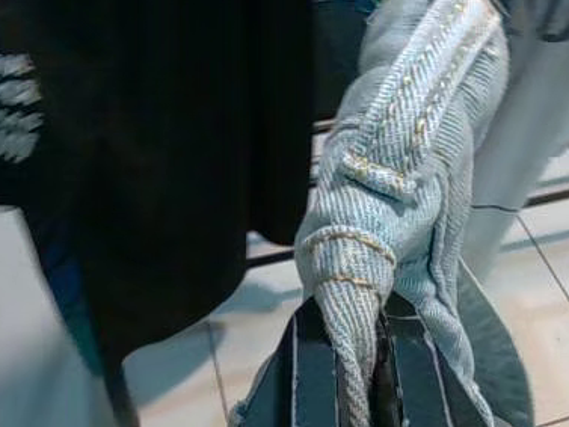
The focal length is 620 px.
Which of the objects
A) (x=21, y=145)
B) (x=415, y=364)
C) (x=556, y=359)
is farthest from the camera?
(x=556, y=359)

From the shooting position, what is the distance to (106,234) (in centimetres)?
50.1

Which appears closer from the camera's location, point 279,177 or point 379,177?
point 379,177

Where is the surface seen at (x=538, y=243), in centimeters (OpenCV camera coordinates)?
(42.5, 5.0, 100.1)

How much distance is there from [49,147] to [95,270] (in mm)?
167

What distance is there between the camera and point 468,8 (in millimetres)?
115

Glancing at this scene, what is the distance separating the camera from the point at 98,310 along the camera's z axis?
572 millimetres

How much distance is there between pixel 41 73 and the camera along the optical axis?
355mm

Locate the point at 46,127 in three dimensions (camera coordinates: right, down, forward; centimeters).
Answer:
(-14.4, -5.2, 37.7)

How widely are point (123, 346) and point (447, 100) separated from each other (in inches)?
23.48

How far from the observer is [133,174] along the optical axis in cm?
47.2

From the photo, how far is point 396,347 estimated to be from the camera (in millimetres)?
80

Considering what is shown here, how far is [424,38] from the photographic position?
0.11 meters

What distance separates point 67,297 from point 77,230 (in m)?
0.11

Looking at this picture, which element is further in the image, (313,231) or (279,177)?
(279,177)

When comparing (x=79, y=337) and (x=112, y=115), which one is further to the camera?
(x=79, y=337)

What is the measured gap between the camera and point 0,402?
828 millimetres

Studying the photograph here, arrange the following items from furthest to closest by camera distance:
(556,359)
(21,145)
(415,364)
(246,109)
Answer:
(556,359)
(246,109)
(21,145)
(415,364)

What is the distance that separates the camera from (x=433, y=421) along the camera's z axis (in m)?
0.07

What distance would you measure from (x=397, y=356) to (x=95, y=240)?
45.3 cm

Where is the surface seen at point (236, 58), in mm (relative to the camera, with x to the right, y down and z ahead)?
(-40, -129, 511)

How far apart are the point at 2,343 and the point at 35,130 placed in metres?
0.61

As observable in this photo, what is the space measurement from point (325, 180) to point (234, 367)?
2.597 ft
